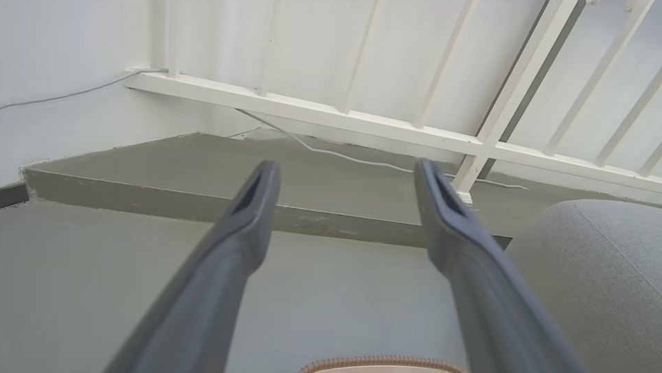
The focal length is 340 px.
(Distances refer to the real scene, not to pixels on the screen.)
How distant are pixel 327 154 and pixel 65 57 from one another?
2.060 ft

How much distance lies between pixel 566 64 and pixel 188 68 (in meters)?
1.047

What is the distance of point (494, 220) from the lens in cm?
92.9

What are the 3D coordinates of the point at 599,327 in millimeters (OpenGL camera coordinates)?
(387, -204, -491)

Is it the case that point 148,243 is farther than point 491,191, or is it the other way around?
point 491,191

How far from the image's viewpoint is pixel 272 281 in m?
0.689

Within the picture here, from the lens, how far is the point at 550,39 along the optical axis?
0.714 metres

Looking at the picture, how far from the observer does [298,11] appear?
0.857m

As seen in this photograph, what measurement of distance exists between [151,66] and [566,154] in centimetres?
116.6

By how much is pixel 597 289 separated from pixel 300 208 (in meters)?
0.545

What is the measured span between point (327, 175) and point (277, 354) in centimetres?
44.3

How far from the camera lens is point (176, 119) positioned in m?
0.830

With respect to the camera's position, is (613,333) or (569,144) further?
(569,144)

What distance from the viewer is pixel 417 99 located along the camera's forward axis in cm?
102.6

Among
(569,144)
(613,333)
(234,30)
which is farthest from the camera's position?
(569,144)

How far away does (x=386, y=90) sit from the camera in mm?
1001

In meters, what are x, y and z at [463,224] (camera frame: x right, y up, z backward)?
(0.032, -0.009, -0.083)

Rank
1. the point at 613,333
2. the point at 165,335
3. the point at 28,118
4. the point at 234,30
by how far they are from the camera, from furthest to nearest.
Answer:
the point at 234,30 → the point at 28,118 → the point at 613,333 → the point at 165,335

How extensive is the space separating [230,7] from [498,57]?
0.770m

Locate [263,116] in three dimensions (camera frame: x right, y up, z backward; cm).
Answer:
(-18.3, 19.0, -91.0)

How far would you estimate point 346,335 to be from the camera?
0.641 metres

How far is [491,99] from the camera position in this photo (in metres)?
1.064

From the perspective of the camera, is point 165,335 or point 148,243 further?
point 148,243
